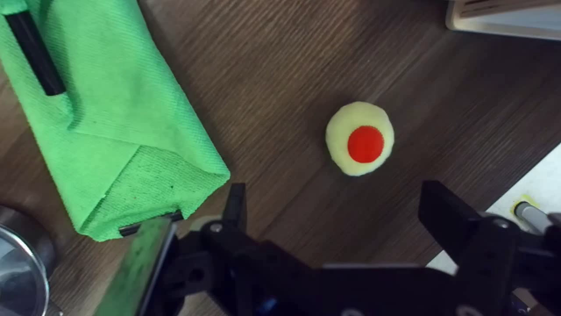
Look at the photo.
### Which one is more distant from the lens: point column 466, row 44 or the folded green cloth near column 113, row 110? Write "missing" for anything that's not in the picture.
It's point column 466, row 44.

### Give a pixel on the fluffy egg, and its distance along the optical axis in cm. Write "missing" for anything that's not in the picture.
column 359, row 138, 24 cm

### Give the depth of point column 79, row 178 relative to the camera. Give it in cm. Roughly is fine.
The camera is 23 cm from point column 79, row 178.

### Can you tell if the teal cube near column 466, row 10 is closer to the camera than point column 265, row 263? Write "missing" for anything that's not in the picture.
missing

